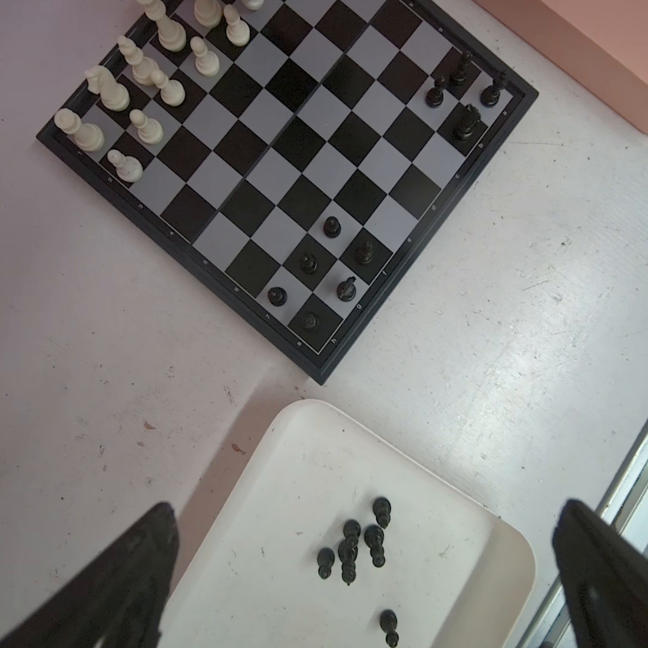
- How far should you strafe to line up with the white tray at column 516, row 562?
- It's 10.1 centimetres to the right.
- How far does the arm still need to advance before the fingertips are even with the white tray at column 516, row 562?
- 9.7 centimetres in the pointing direction.
